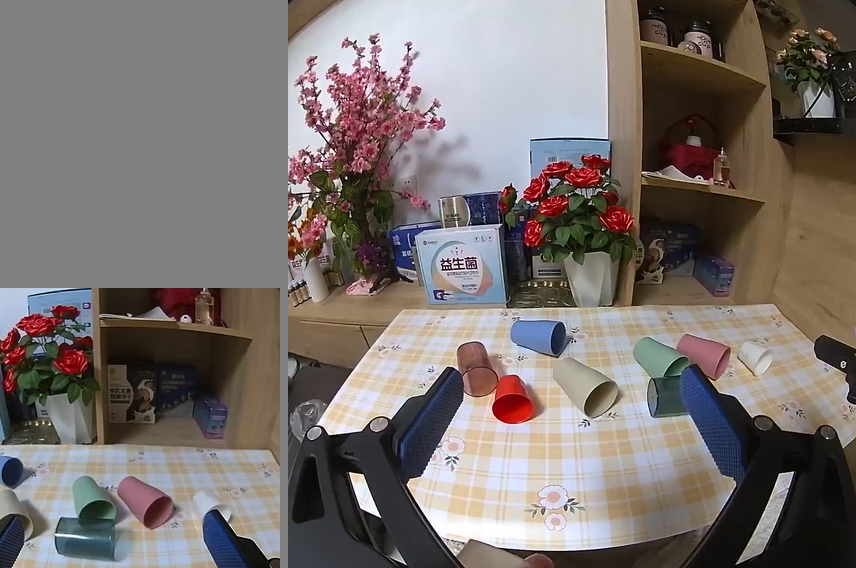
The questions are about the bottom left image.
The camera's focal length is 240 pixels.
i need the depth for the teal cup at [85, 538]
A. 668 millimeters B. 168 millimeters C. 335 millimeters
C

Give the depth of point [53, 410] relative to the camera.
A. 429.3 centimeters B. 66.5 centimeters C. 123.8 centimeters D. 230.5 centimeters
B

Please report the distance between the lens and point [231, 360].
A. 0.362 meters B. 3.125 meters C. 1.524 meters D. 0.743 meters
D

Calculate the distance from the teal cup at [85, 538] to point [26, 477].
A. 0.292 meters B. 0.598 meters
A

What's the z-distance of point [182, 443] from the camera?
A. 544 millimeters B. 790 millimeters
B

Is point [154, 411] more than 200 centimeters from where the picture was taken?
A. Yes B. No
B

